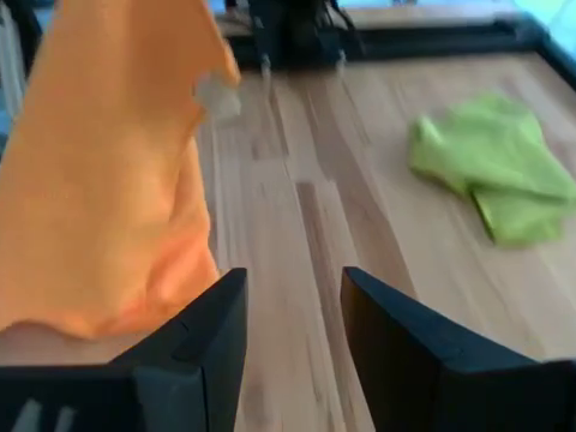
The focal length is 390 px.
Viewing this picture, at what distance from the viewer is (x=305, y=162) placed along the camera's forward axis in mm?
450

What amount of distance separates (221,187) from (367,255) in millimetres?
169

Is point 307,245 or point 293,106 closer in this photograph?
point 307,245

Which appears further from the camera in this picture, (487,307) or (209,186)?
(209,186)

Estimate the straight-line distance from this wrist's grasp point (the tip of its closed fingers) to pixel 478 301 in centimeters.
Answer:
30.1

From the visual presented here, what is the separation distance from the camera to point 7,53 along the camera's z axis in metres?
0.443

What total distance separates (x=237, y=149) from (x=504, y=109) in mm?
345

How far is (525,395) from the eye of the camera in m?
0.044

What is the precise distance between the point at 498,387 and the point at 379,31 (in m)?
0.649

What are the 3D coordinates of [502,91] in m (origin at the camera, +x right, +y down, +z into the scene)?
(0.295, -0.172, 0.554)

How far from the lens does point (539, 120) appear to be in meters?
0.519

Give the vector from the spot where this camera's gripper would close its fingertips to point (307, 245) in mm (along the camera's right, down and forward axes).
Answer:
(15, 10, 270)

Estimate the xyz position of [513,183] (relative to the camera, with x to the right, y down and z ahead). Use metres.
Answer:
(0.231, -0.034, 0.414)

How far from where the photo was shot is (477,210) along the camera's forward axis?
420 millimetres

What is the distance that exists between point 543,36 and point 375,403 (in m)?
0.718

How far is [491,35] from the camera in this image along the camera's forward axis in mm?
619

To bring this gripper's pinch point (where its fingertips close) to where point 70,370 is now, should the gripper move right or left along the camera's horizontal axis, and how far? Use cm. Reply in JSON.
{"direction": "left", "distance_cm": 2.3}

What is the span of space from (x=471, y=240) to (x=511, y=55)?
0.380 meters

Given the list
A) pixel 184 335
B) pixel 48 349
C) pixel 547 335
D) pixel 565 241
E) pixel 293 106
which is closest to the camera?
pixel 184 335

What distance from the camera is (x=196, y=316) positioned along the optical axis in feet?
0.240

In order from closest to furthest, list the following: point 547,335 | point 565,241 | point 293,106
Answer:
point 547,335
point 565,241
point 293,106

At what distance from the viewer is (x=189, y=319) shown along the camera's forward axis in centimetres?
7.1

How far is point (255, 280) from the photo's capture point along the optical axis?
353 mm

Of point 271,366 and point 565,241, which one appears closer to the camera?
point 271,366

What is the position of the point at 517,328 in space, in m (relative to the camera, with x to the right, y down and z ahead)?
(0.195, 0.096, 0.342)

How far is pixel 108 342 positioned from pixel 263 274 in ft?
0.467

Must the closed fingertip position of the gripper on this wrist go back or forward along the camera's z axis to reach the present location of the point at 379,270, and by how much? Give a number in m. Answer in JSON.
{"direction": "forward", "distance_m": 0.258}
